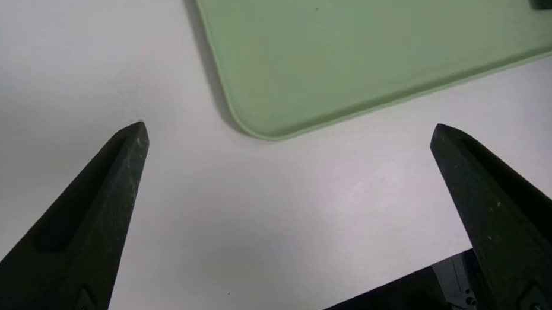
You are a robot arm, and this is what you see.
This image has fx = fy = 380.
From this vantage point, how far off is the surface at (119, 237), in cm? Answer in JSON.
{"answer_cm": 9.7}

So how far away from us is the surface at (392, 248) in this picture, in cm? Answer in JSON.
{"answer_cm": 32.1}

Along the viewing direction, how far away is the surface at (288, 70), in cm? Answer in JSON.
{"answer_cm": 29.0}

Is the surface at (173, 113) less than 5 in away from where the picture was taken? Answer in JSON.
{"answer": false}

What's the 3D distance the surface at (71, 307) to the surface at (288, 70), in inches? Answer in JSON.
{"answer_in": 9.6}

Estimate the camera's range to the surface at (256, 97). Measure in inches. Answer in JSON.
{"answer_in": 11.2}

